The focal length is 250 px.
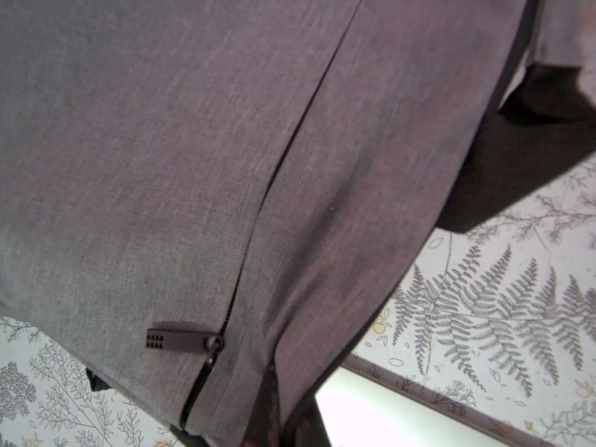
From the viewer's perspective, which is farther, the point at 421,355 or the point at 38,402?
the point at 38,402

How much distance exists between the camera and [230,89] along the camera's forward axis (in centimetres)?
11.9

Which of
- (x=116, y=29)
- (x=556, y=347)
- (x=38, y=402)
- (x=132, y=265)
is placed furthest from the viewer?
(x=38, y=402)

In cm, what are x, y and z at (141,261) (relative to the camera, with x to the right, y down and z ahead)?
(-7.3, 1.7, 11.3)

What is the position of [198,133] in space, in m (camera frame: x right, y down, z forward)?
(-0.047, -0.040, 0.118)

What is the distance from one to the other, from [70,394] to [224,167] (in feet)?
0.930

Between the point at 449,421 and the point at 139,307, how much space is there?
0.730ft

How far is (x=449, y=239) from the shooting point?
0.194 meters

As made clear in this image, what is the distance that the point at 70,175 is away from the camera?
0.441ft

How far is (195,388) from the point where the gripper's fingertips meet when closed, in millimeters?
53

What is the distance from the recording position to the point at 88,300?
0.116 m

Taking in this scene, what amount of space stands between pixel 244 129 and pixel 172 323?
3.52 inches

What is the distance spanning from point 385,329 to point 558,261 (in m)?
0.129

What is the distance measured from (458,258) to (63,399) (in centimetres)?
37.6

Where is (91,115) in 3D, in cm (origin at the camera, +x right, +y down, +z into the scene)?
(-11.9, -5.8, 14.1)

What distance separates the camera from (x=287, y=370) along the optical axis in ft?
0.269

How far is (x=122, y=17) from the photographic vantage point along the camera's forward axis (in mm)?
144

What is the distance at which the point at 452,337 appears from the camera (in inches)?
7.44

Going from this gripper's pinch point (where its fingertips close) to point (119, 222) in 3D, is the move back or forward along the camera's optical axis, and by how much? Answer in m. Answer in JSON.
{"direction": "forward", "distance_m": 0.025}

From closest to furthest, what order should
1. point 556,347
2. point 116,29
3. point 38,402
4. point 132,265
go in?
point 132,265 → point 116,29 → point 556,347 → point 38,402

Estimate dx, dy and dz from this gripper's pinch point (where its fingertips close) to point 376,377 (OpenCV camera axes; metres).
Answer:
(0.065, 0.059, 0.099)

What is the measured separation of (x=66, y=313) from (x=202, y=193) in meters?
0.091

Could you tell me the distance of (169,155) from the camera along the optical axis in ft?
0.394

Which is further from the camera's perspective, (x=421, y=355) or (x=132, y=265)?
(x=421, y=355)

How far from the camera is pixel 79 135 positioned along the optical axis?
0.461ft

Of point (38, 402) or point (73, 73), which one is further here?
point (38, 402)

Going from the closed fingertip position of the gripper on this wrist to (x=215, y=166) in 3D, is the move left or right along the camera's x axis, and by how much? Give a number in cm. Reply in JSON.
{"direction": "left", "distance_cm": 3.4}
